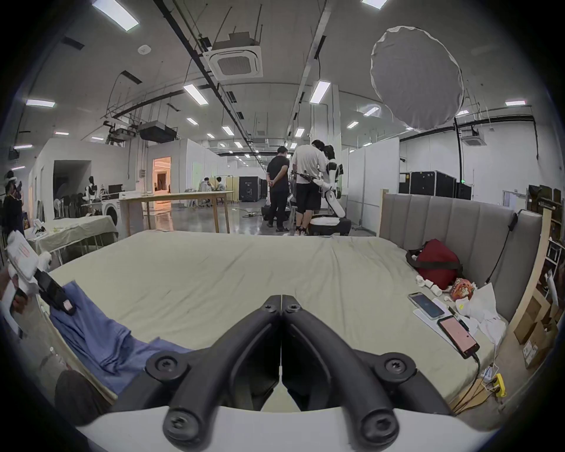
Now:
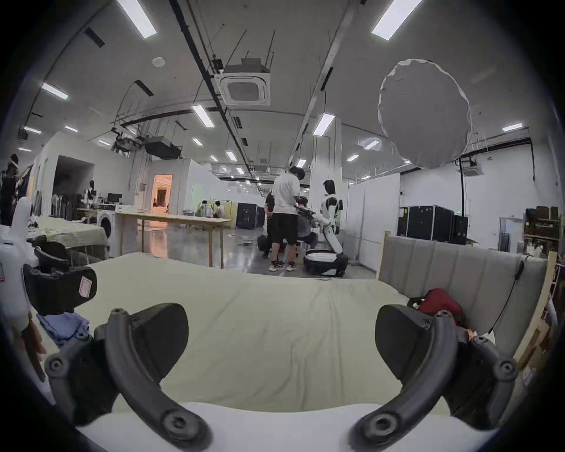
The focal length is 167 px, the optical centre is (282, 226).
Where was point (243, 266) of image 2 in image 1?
[249, 234]
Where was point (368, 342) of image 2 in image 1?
[368, 285]
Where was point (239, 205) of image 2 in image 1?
[241, 179]
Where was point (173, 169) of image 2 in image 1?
[170, 152]
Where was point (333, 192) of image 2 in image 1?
[332, 157]
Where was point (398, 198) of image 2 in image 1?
[398, 163]
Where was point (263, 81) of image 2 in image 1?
[254, 53]
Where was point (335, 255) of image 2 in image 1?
[337, 219]
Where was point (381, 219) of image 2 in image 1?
[382, 183]
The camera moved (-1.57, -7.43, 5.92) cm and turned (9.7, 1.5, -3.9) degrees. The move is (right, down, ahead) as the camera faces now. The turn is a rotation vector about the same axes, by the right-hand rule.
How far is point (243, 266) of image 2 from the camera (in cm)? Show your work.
Match in image 1: (249, 234)
Lens distortion: small
With the camera's turn undone = (249, 234) rotated by (-9.7, -1.5, 3.9) degrees = (242, 260)
Parallax in y = 260 - 266 = -6 px, too small to triangulate
Depth ≈ 268.1 cm
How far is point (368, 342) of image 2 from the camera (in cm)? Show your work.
Match in image 1: (368, 285)
Lens distortion: too large to triangulate
Depth ≈ 43.2 cm
